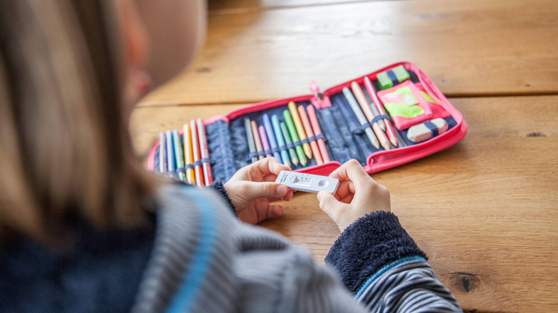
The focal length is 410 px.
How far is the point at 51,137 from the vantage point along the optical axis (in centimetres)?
24

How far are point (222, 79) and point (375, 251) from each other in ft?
2.04

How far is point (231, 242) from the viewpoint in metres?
0.29

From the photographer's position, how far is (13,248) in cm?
27

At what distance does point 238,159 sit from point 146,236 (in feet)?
1.56

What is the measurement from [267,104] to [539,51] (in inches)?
23.1

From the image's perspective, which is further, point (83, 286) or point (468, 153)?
point (468, 153)

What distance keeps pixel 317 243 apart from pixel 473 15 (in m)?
0.78

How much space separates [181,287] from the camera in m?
0.25

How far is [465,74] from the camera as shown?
33.5 inches

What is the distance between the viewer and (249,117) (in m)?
0.84

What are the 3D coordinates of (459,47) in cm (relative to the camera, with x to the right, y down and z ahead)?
(41, -25, 93)

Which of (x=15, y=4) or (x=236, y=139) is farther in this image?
(x=236, y=139)

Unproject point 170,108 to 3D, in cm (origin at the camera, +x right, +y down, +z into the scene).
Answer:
(-24, -11, 92)

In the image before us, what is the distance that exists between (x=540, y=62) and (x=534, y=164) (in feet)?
1.04

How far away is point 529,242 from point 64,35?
571 millimetres

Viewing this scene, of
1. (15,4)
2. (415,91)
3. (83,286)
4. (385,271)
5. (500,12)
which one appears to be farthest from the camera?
(500,12)

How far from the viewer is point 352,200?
1.92ft

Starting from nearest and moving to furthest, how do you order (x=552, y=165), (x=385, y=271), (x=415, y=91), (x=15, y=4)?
(x=15, y=4) < (x=385, y=271) < (x=552, y=165) < (x=415, y=91)

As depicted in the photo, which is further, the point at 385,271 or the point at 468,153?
the point at 468,153

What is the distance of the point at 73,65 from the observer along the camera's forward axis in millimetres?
225

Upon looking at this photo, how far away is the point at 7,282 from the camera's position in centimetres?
26

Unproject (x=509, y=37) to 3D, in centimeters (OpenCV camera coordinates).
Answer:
(52, -27, 92)
